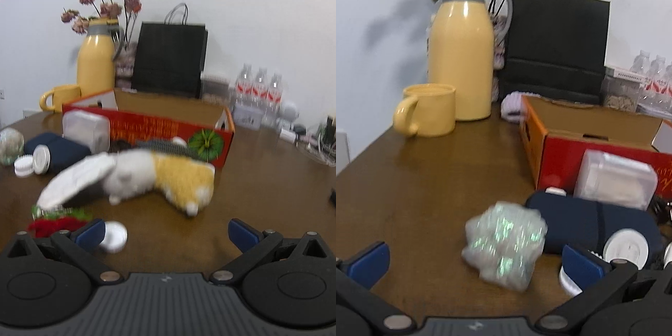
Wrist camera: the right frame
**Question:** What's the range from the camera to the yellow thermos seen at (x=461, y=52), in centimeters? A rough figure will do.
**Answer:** Maybe 47 centimeters.

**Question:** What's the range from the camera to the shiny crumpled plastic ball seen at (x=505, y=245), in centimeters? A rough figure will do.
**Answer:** Maybe 17 centimeters.

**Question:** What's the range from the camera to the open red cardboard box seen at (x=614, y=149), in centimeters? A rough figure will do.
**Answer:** Maybe 28 centimeters.

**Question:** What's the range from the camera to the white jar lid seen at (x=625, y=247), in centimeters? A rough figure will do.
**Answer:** Maybe 20 centimeters.

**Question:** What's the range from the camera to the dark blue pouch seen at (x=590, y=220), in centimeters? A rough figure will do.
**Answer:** Maybe 22 centimeters.

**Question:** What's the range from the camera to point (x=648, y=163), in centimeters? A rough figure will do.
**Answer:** Maybe 30 centimeters.

